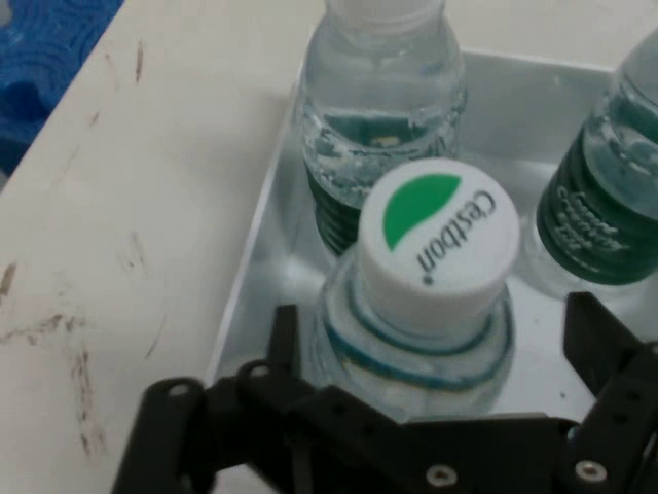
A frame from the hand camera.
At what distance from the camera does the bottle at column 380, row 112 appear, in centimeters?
19.3 cm or so.
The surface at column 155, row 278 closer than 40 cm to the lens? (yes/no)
Yes.
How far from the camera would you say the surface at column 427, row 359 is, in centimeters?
Estimated at 14.8 cm.
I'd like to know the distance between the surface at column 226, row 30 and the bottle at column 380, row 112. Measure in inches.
Looks like 9.1 in.
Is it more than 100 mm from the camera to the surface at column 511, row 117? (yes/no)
Yes.
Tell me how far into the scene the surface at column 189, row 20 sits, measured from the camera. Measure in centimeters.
About 39.3 cm from the camera.
